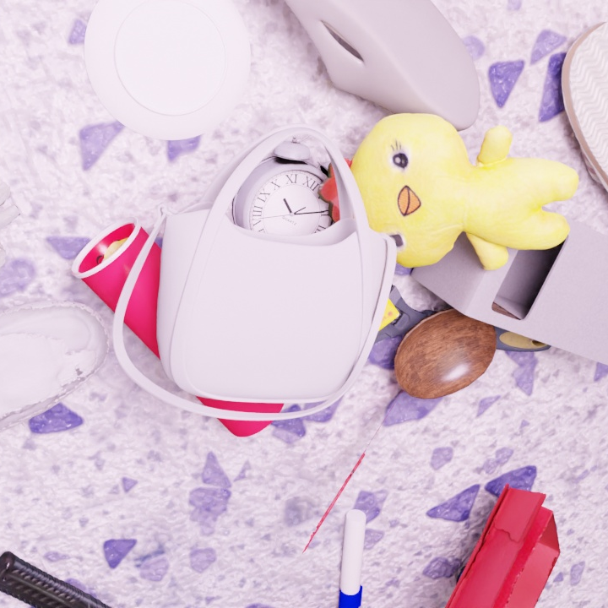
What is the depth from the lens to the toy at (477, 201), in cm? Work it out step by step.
Edge pixels: (354, 180), (578, 180)
Actual size across the view ≈ 18.9 cm
Size in the image = 578 − 354 = 224 px
Focal length ≈ 770 px
Depth = focal length × actual size ÷ size in the image = 770 × 18.9 ÷ 224 = 65.0 cm
